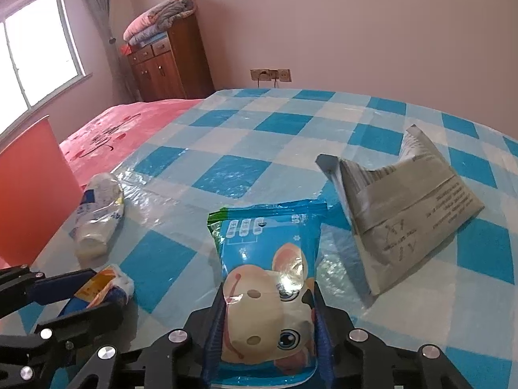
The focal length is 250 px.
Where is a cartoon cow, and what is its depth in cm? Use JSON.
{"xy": [269, 310], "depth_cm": 9.0}
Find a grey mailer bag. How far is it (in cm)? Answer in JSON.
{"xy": [401, 209], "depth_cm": 12.7}
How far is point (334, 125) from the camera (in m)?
0.257
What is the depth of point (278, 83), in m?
1.458
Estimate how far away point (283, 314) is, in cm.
8.9
